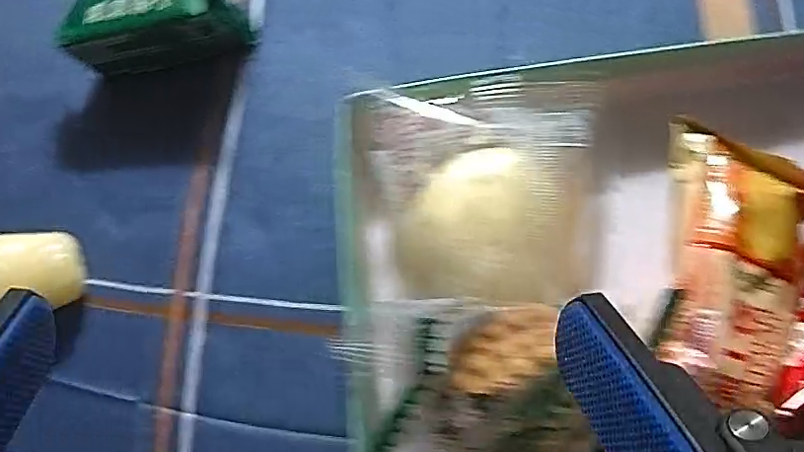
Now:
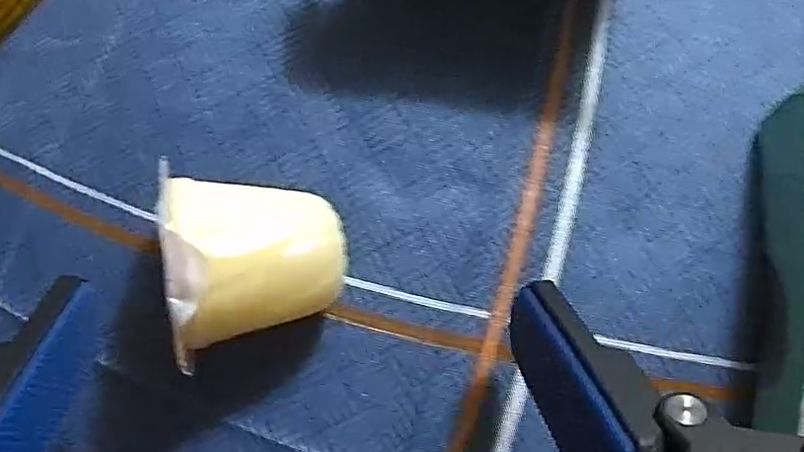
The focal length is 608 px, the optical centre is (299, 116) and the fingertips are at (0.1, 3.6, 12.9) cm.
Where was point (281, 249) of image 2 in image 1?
[46, 268]
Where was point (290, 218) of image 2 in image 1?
[52, 248]
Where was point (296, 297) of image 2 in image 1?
[56, 295]
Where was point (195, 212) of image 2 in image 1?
[1, 254]
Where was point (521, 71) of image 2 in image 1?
[185, 135]
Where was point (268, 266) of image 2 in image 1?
[40, 279]
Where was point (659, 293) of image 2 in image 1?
[282, 265]
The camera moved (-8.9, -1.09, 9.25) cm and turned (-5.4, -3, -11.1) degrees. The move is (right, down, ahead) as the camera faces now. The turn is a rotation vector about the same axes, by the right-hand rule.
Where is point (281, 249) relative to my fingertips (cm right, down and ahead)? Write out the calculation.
In image 1: (46, 268)
Lens distortion: too large to triangulate
Depth ≈ 11.7 cm
Right of the camera = (x − centre x) × depth ÷ focal length = (281 − 299) × 11.7 ÷ 608 = -0.3 cm
Down from the camera = (y − centre y) × depth ÷ focal length = (249 − 116) × 11.7 ÷ 608 = 2.6 cm
Offset = (right, down, depth) − fingertips = (-0.3, 2.6, 11.7) − (0.1, 3.6, 12.9) = (-0.4, -1.0, -1.2) cm
Between the fingers? maybe
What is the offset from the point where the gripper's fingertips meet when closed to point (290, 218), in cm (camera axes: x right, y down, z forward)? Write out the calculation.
In image 1: (52, 248)
Lens distortion: too large to triangulate
Depth ≈ 12.2 cm
Right of the camera = (x − centre x) × depth ÷ focal length = (290 − 299) × 12.2 ÷ 608 = -0.2 cm
Down from the camera = (y − centre y) × depth ÷ focal length = (218 − 116) × 12.2 ÷ 608 = 2.0 cm
Offset = (right, down, depth) − fingertips = (-0.2, 2.0, 12.2) − (0.1, 3.6, 12.9) = (-0.3, -1.6, -0.7) cm
Between the fingers? maybe
